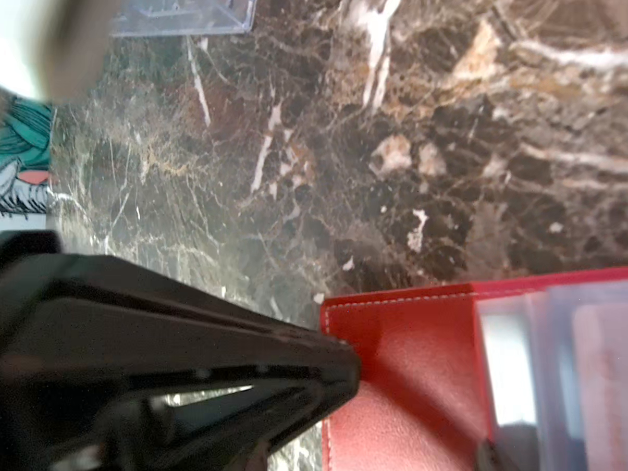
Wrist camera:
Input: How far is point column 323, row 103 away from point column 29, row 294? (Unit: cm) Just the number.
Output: 10.5
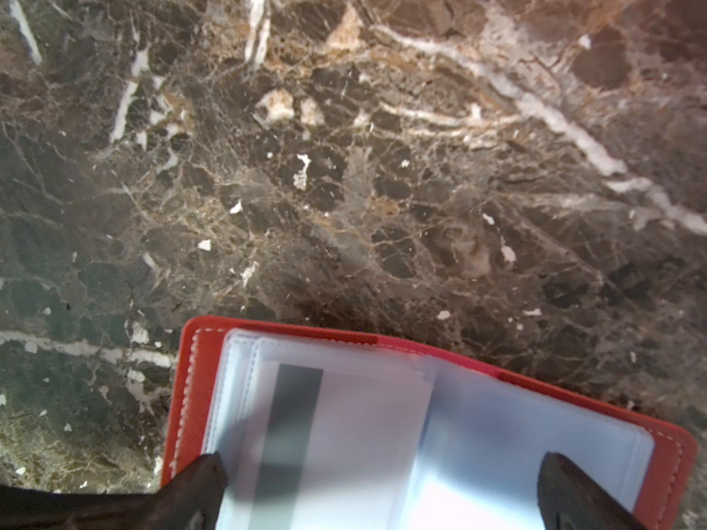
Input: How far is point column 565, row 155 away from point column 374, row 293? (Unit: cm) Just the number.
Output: 7.6
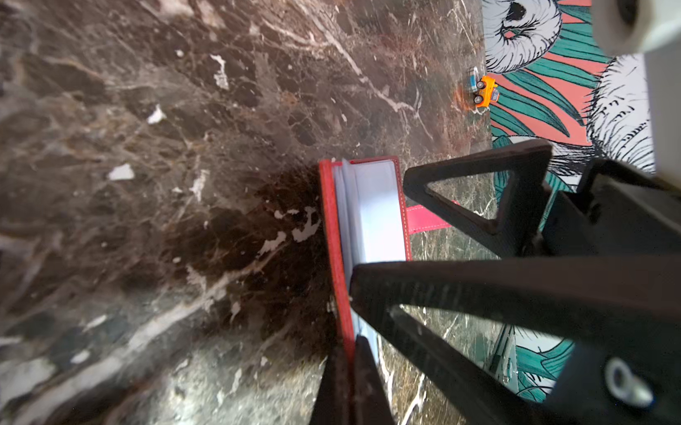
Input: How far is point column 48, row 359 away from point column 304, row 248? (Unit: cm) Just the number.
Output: 8.9
